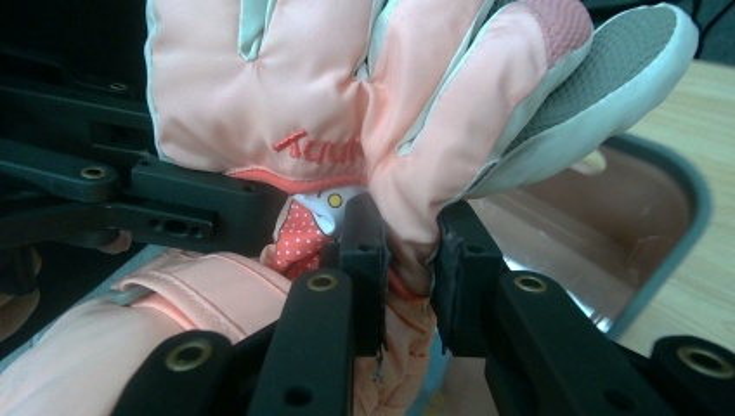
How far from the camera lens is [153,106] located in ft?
0.38

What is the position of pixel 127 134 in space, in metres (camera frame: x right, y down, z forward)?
(-0.083, -0.025, 0.130)

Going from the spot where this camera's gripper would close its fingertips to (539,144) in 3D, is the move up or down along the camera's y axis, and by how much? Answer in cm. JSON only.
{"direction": "up", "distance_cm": 2.1}

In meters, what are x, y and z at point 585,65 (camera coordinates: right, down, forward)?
(0.048, -0.032, 0.083)

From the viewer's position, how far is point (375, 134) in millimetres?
94

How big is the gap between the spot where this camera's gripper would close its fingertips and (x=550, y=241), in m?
0.19

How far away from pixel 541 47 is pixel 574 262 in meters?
0.21

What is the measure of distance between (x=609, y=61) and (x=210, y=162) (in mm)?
102

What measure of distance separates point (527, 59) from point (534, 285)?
1.72 inches

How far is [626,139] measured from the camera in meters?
0.19

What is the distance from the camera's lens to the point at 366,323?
0.08 metres

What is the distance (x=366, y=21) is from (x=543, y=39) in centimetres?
3.9

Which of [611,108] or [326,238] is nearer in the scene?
[611,108]

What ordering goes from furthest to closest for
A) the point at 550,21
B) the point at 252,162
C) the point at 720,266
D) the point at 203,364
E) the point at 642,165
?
the point at 720,266, the point at 642,165, the point at 252,162, the point at 550,21, the point at 203,364

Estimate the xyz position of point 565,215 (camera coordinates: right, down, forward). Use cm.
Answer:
(13.9, 0.6, 26.3)

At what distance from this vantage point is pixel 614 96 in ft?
0.25

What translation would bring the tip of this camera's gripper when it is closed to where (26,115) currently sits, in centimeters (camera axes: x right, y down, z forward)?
(-11.4, -3.5, 0.3)

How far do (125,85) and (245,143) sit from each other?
0.07 metres

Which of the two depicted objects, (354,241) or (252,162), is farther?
(252,162)

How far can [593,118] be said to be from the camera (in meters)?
0.08

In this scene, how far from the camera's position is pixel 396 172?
91 mm

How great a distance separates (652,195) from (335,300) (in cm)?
20.3

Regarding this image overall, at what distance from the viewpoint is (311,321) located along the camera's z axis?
0.06 meters

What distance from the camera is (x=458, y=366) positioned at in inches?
9.21

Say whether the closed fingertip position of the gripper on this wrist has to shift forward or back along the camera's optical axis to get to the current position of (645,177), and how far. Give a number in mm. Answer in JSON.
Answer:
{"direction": "forward", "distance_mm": 80}

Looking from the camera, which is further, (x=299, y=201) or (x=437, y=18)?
(x=299, y=201)

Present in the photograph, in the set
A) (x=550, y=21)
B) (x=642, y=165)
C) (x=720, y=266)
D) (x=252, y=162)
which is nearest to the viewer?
(x=550, y=21)
